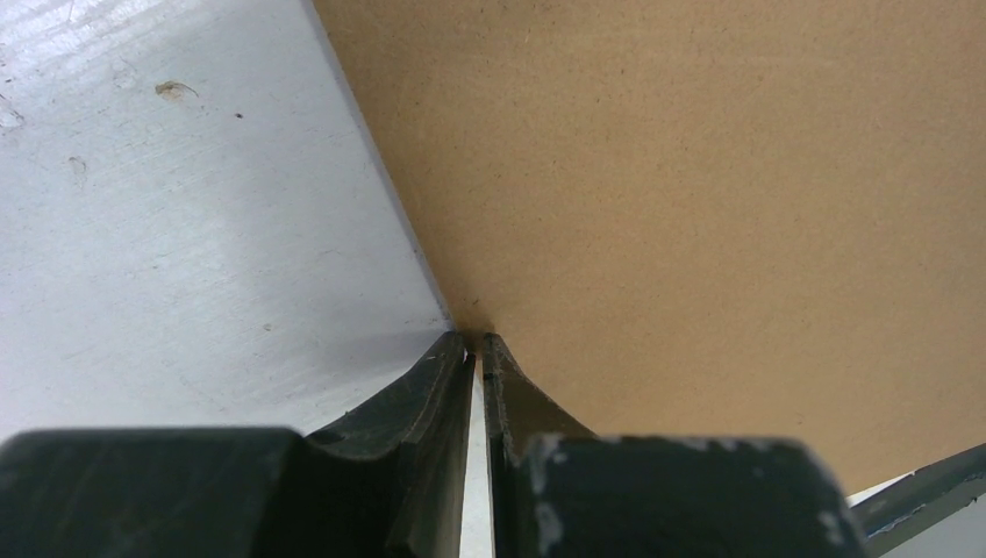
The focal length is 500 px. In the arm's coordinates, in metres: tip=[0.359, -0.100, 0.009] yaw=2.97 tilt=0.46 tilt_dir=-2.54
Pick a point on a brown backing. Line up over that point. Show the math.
Brown backing: at (686, 169)
Spot straight below the gripper: (472, 342)
Offset right in the image ≈ 0.059 m
Offset up in the image ≈ 0.048 m
Image right, in the arm's axes = (cos(yaw), sin(yaw)) = (cos(2.97), sin(2.97)) = (-0.985, 0.171)
Image up, in the arm's axes = (-sin(yaw), cos(yaw)) = (-0.171, -0.985)
Move = offset right · image right + offset up · image up = 0.059 · (-0.985, 0.171) + 0.048 · (-0.171, -0.985) = (-0.066, -0.037) m
New position = tip + move = (0.359, -0.100) + (-0.066, -0.037) = (0.293, -0.137) m
Length of the move = √((-0.066)² + (-0.037)²) = 0.076 m
Lined up to begin with (within 0.02 m)? 0.076 ≥ 0.02, so no
